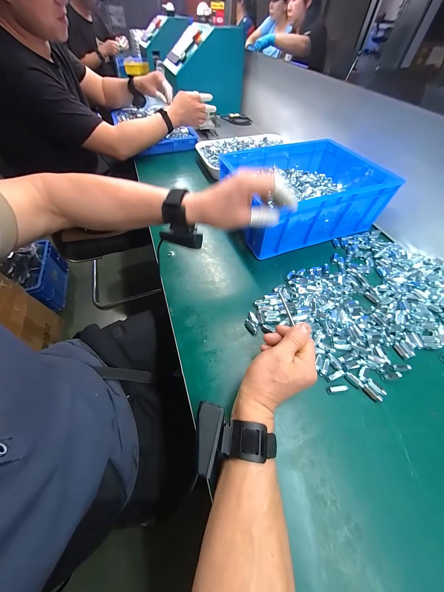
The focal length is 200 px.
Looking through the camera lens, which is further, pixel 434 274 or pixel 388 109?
pixel 388 109

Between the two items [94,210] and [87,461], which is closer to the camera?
[87,461]

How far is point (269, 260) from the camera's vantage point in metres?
0.468

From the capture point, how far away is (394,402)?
0.302 meters

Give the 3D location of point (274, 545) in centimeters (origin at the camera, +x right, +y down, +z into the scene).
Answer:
(4.7, 22.4, 18.3)

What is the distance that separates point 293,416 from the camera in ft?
0.968

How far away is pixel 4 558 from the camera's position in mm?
149

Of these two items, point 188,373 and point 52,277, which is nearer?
point 188,373

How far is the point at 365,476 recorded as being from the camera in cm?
25.4

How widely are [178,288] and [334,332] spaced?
0.993 ft

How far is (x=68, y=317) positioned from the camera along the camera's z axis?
1.223 m

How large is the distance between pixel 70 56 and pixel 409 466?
1.433 m

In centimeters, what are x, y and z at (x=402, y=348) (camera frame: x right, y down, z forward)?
(30.6, 8.9, 34.6)

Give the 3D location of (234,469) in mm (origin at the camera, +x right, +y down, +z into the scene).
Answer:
(13, 184, 216)

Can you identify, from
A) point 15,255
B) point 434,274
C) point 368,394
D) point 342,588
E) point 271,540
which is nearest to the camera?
point 271,540

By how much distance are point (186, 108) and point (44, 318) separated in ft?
3.658

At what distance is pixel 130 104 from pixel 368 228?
1064 millimetres

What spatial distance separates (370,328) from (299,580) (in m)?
0.337

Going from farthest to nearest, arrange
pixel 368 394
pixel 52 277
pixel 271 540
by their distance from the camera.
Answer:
1. pixel 52 277
2. pixel 368 394
3. pixel 271 540

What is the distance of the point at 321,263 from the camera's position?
0.453 metres

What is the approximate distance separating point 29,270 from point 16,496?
1282mm

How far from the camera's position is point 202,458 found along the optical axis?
0.754 feet

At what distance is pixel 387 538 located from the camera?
22.7 centimetres
